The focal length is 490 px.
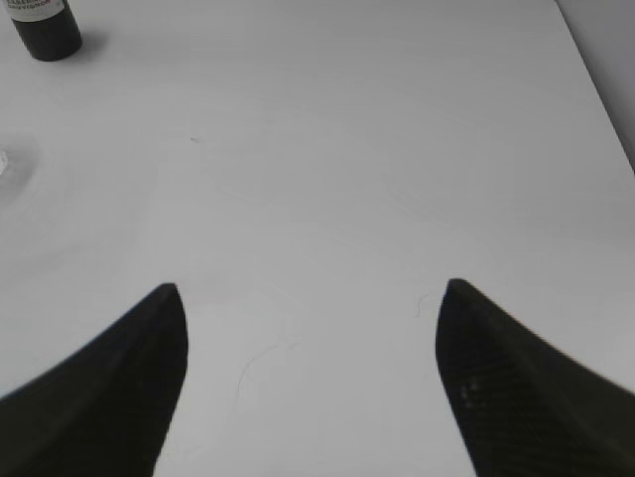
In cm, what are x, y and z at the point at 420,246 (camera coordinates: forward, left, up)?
(39.1, -8.1, -2.1)

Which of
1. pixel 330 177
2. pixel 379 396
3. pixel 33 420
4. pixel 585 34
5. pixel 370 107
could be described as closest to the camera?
pixel 33 420

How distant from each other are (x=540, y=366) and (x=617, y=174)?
0.428 metres

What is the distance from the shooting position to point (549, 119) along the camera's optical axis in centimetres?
48.0

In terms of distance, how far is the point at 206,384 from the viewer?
0.327m

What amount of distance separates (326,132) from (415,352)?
22.7 cm

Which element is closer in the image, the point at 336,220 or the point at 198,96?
the point at 336,220

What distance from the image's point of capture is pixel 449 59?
0.538m

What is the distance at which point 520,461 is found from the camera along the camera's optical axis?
8.0cm

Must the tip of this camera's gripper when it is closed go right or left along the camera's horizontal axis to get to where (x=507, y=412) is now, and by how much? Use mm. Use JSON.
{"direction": "right", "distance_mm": 34}

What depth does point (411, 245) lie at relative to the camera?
1.286ft

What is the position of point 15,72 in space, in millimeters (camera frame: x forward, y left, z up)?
(527, 327, 159)

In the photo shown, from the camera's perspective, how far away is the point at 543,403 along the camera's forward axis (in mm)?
72

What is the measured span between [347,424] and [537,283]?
179 millimetres

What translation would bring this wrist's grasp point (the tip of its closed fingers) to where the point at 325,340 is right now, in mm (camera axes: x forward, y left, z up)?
(223, -6, -59)

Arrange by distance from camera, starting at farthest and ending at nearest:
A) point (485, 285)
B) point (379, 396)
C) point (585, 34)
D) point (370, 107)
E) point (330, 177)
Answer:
point (585, 34), point (370, 107), point (330, 177), point (485, 285), point (379, 396)

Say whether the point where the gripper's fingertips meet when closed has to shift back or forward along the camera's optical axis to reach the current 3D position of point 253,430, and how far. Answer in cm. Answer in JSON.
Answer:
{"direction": "forward", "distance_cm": 18.8}

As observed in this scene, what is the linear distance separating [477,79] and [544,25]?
13.7 cm

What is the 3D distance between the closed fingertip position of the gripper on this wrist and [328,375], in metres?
0.223

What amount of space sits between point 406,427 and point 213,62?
16.38 inches

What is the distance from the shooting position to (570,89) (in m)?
0.506

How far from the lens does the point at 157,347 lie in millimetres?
100

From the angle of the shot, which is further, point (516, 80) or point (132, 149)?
point (516, 80)

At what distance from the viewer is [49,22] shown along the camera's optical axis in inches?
20.10

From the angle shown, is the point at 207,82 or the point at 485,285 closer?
the point at 485,285

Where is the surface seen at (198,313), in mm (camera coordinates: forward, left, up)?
(356, 88, -68)

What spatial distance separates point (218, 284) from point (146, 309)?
274mm
